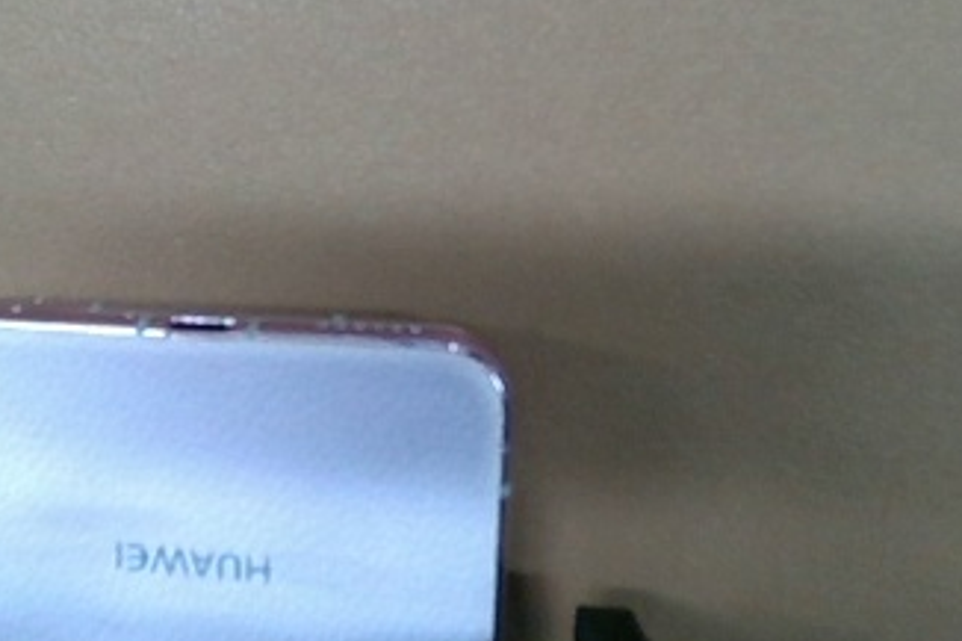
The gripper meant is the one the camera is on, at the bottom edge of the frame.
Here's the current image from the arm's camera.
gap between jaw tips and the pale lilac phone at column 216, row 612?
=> 2.5 centimetres
